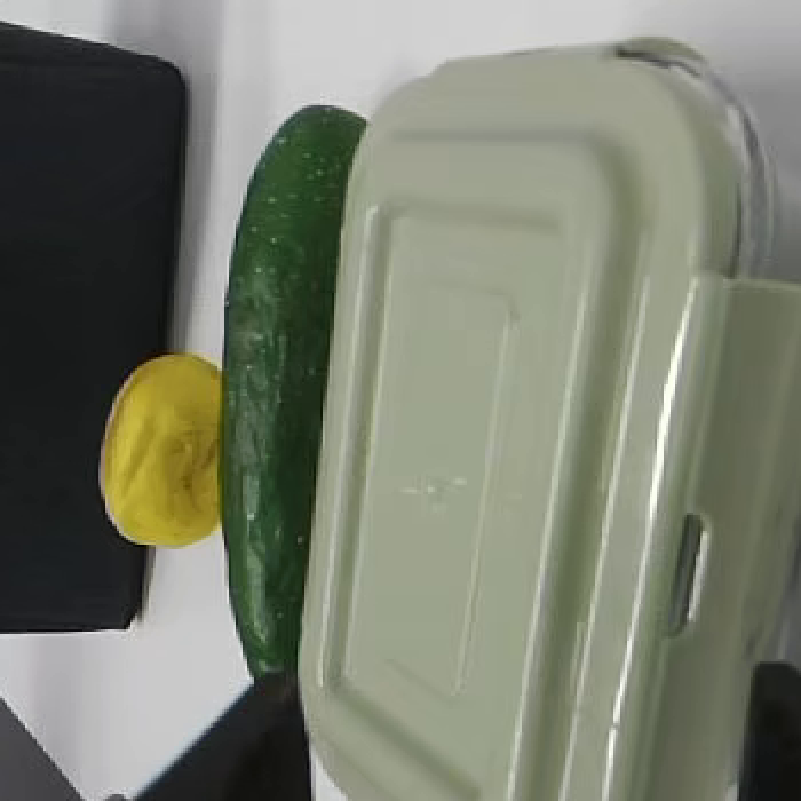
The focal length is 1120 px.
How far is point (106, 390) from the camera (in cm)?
43.9
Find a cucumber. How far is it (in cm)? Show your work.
Position in the image: (284, 252)
Endpoints: (240, 642), (308, 108)
Size in pixels = sqrt((308 - 240)^2 + (642 - 108)^2) = 538 px
True size ≈ 15.0 cm
Distance from the camera = focal length * true size / size in pixels = 1120 * 15.0 / 538 = 31.2 cm
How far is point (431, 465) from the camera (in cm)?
19.9
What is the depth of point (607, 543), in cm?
16.5
